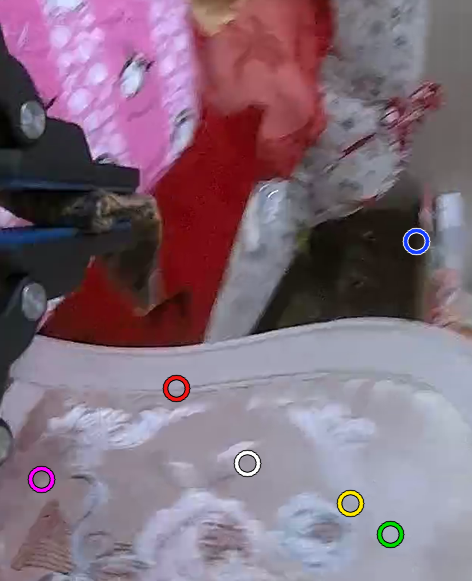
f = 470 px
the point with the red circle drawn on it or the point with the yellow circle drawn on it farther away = point with the red circle drawn on it
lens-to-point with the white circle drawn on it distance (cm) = 27.2
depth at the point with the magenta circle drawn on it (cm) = 29.8
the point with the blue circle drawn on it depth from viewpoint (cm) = 100.8
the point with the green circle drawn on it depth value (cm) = 21.4
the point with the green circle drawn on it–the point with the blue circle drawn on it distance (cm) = 89.2
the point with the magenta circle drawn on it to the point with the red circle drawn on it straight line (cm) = 12.3
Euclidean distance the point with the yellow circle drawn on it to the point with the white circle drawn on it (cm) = 6.8
